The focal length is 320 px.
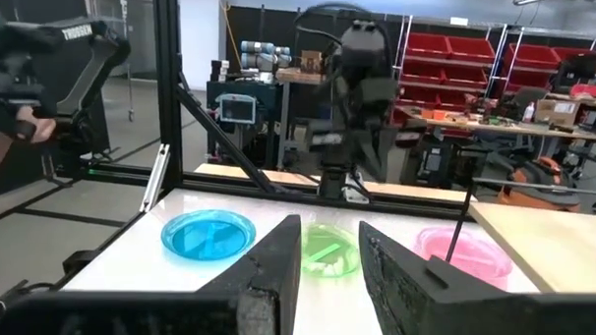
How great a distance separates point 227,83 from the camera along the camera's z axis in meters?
2.56

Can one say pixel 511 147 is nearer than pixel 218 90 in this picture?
No

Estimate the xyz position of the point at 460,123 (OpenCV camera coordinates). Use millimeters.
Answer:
(1400, -381, 2749)

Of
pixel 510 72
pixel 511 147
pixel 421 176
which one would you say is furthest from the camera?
pixel 510 72

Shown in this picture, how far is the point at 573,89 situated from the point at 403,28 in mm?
1873

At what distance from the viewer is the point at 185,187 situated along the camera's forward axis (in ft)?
2.31

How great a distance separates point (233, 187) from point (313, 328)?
39.8 centimetres

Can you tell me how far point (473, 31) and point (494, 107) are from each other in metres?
1.31

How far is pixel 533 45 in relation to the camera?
3.66 meters

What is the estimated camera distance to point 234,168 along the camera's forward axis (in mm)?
826

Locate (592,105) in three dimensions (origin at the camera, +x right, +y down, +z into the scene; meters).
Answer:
(2.862, -0.602, 3.110)

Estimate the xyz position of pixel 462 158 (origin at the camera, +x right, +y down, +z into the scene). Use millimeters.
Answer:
(1439, -77, 2788)

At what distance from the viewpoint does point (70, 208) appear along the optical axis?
2.14m

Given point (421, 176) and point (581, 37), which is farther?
point (581, 37)

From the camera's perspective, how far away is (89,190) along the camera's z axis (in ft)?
7.99

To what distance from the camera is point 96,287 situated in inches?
15.96

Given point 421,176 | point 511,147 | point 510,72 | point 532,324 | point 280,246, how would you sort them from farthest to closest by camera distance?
point 510,72
point 511,147
point 421,176
point 280,246
point 532,324

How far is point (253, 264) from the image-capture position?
0.07m

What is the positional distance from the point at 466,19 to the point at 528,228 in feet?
14.66

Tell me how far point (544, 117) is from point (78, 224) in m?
3.95

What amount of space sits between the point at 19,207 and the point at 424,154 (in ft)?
10.08

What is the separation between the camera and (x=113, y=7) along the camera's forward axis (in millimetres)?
3862

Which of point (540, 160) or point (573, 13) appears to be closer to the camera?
point (540, 160)
